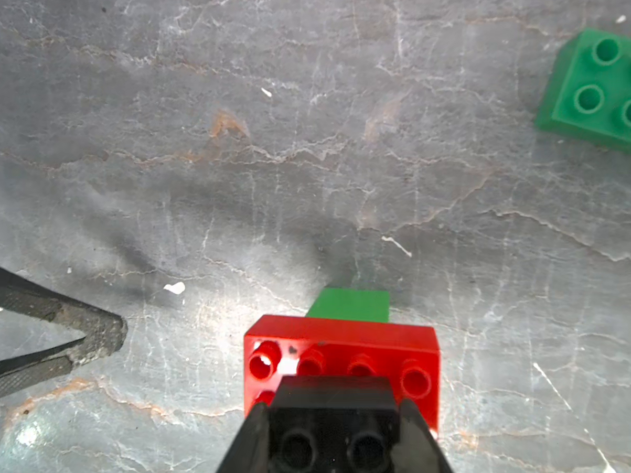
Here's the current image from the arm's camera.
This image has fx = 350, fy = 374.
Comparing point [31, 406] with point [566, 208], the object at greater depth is point [31, 406].
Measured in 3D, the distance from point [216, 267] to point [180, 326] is 1.5 inches.
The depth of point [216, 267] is 7.2 inches.
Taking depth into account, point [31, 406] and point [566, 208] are 11.9 inches apart.
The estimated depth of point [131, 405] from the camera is 8.1 inches.
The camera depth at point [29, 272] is 8.3 inches.
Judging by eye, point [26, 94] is 7.7 inches from the camera.
